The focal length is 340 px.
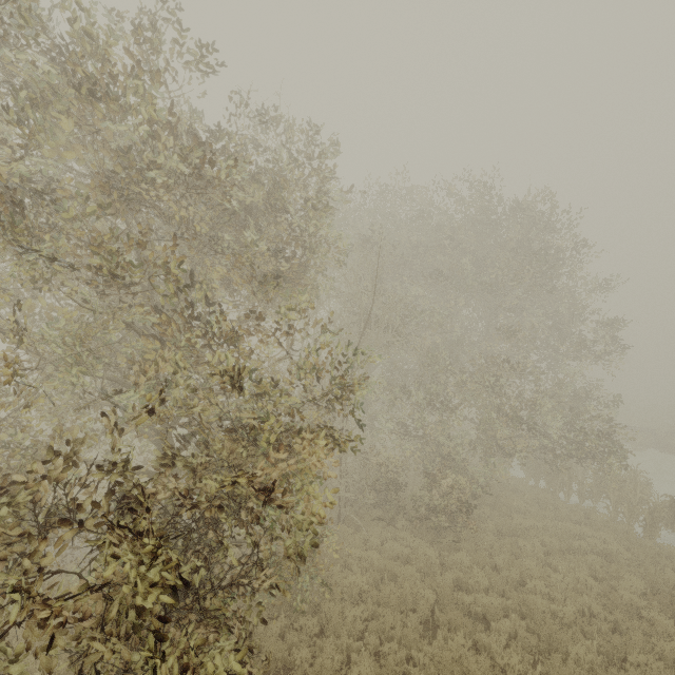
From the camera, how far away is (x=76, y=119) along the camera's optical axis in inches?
180

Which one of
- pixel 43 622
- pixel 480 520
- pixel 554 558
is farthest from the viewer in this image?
pixel 480 520

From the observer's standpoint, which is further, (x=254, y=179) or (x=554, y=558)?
(x=554, y=558)

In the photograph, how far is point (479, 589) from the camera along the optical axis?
382 inches

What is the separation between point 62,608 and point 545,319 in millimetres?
19484

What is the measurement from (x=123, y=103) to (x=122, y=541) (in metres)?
4.73

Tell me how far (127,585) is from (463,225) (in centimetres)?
1718

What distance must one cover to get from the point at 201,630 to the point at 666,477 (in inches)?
1135

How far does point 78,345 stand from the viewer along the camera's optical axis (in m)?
4.82

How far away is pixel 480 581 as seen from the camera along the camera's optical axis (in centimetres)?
976

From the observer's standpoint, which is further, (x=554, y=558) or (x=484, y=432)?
(x=484, y=432)

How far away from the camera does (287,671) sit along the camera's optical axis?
24.0 feet

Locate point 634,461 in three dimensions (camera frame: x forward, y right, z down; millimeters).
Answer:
(24719, 21745, 9076)

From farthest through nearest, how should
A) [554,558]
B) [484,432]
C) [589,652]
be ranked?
[484,432]
[554,558]
[589,652]

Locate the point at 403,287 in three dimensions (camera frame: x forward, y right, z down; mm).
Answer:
(16016, 3128, -2377)

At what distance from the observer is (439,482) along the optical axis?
488 inches

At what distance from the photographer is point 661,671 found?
6969mm

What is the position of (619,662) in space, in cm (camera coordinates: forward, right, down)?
(762, 637, 735)

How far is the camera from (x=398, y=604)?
29.2 feet

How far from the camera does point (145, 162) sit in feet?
15.6

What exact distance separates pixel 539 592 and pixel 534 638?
189cm

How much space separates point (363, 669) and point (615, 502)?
1389cm

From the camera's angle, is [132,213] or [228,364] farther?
[132,213]
